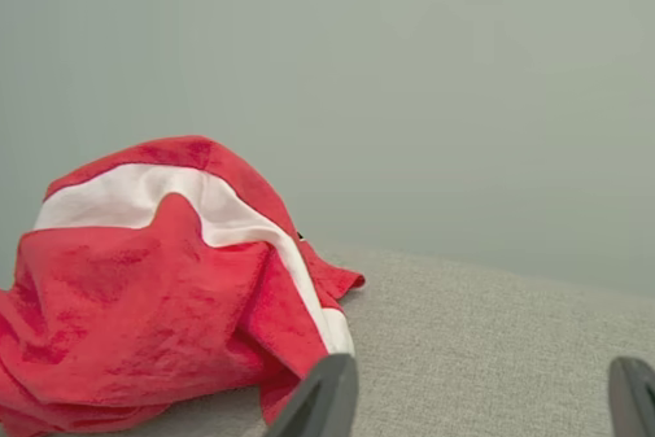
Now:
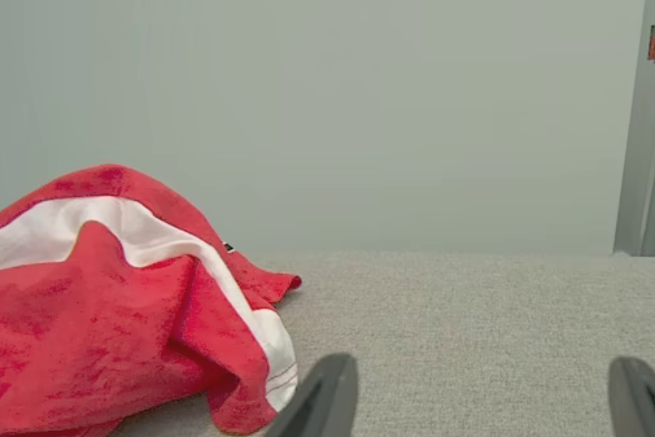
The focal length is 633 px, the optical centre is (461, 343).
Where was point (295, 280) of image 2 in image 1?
[358, 279]
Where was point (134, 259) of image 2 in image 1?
[210, 239]
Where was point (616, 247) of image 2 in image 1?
out of view
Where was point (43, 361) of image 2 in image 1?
[106, 332]
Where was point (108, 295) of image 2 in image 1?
[183, 273]
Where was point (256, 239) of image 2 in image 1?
[322, 228]
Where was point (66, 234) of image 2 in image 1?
[146, 201]
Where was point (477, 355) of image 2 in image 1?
[541, 390]
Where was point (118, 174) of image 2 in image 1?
[206, 147]
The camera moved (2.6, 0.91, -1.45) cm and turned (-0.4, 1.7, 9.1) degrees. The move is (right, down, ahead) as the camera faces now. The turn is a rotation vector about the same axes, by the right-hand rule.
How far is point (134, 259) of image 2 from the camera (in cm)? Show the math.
In image 1: (210, 239)
Lens distortion: small
With the camera's turn undone = (210, 239) rotated by (0.4, -1.7, -9.1) degrees = (174, 276)
Shift in x = 174 − 134 = 40 px
Pixels from centre = 174 − 461 = -287 px
Depth = (focal length × move right − pixels from centre × move ahead) / shift = (633 × 2.6 − (-287) × (-1.45)) / 40 = (1645.8 − 416.15) / 40 = 1229.65 / 40 = 30.7 cm
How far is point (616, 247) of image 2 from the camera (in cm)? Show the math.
In image 1: out of view, so can't triangulate
Estimated depth ≈ 80.5 cm
